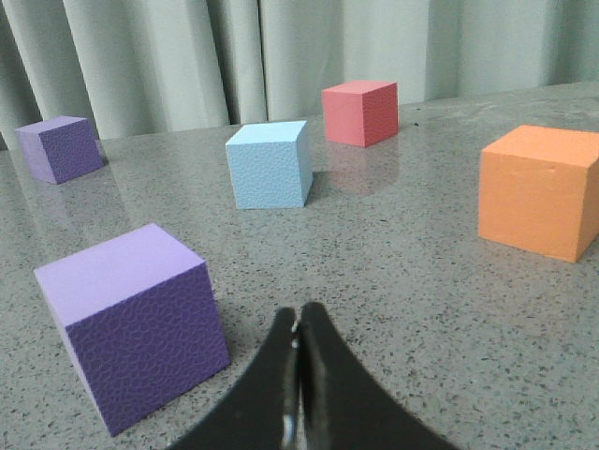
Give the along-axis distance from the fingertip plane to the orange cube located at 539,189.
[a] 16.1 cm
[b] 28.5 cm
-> [a]
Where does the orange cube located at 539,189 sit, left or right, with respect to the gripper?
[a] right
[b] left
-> [a]
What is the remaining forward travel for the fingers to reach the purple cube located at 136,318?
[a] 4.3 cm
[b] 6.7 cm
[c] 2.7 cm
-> [b]
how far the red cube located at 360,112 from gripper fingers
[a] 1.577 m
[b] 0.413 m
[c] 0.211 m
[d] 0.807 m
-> [b]
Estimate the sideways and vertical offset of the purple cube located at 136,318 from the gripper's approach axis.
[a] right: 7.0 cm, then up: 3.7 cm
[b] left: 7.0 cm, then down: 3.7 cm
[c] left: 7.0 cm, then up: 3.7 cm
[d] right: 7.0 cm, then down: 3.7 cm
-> [b]
